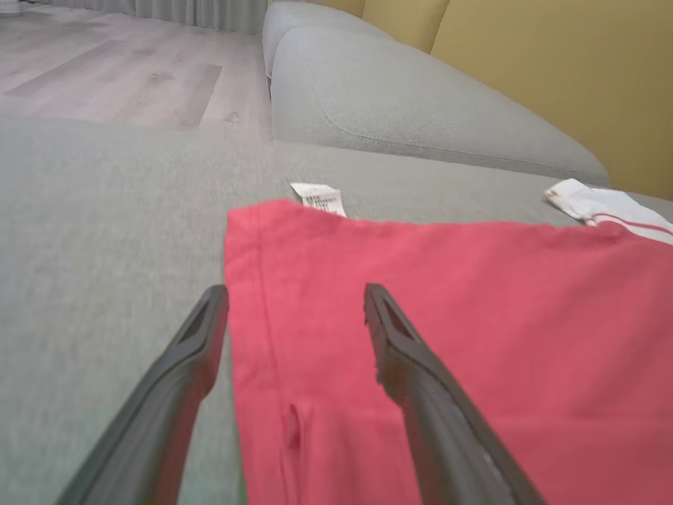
**Check whether point (x=29, y=98) lies at a greater depth than point (x=73, y=360). Answer in JSON.**
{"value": true}

**camera to point (x=87, y=105) distance pls
I need it in millimetres. Roughly is fine. Answer in JSON.**
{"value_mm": 1165}

**How far into the scene is point (x=579, y=281), counting from the camera in millimetres? Roughly is fine. Answer in JSON.**
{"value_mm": 212}

**What's the z-distance of point (x=610, y=389) from the camera in millimetres? Roughly is fine. Answer in JSON.**
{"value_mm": 156}

**am i right that point (x=465, y=214) is further from camera than point (x=274, y=399)
Answer in JSON.**
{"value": true}

